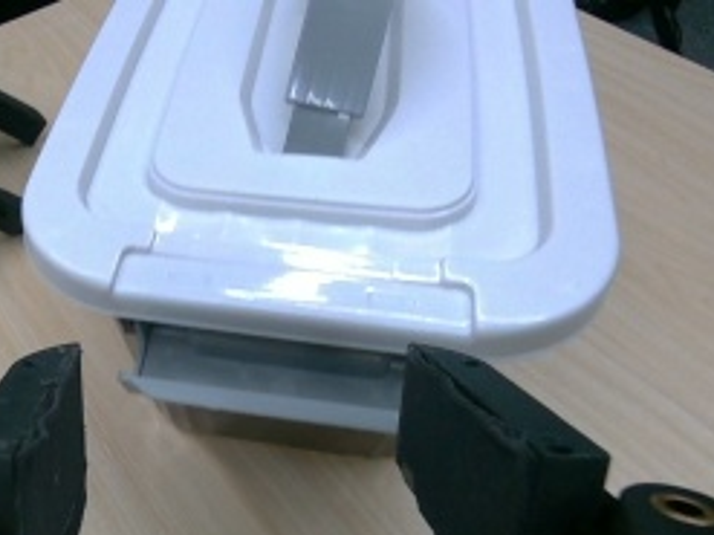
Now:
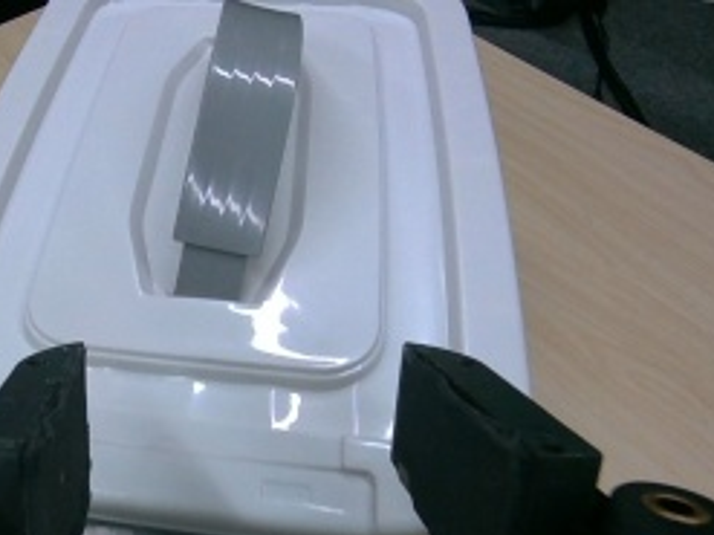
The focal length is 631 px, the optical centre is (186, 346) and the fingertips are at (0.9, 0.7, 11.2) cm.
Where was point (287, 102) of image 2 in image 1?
out of view
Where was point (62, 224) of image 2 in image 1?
[179, 97]
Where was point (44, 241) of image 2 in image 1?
[164, 111]
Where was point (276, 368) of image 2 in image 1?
[374, 208]
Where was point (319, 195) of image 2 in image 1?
[414, 74]
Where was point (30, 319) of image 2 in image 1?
[154, 170]
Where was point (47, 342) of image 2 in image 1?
[169, 188]
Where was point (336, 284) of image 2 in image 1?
[431, 143]
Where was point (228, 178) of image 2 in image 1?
[336, 48]
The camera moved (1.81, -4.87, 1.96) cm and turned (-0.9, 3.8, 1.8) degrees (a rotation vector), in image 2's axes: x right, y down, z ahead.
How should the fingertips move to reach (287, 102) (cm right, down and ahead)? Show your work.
Same point in image 1: out of view, so can't triangulate
Depth ≈ 16.8 cm
Right of the camera = (x - centre x) × depth / focal length = (287 - 186) × 16.8 / 631 = 2.7 cm
Down from the camera = (y - centre y) × depth / focal length = (102 - 346) × 16.8 / 631 = -6.5 cm
Offset = (right, down, depth) - fingertips = (2.7, -6.5, 16.8) - (0.9, 0.7, 11.2) = (1.8, -7.2, 5.6) cm
Between the fingers? no
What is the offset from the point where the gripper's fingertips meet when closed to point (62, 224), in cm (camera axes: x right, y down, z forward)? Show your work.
Same point in image 1: (179, 97)
Lens distortion: small
Corrected for the turn = (179, 97) rotated by (0.9, -3.8, -1.8) degrees = (129, 86)
Parallax in y = 86 - 224 = -138 px
Pixels from centre = 86 - 346 = -260 px
Depth = (focal length × move down - pixels from centre × move ahead) / parallax = (631 × (-4.87) - (-260) × 1.96) / (-138) = (-3072.97 - (-509.6)) / (-138) = -2563.37 / (-138) = 18.6 cm
Right of the camera = (x - centre x) × depth / focal length = (62 - 186) × 18.6 / 631 = -3.7 cm
Down from the camera = (y - centre y) × depth / focal length = (224 - 346) × 18.6 / 631 = -3.6 cm
Offset = (right, down, depth) - fingertips = (-3.7, -3.6, 18.6) - (0.9, 0.7, 11.2) = (-4.6, -4.3, 7.4) cm
Between the fingers? no
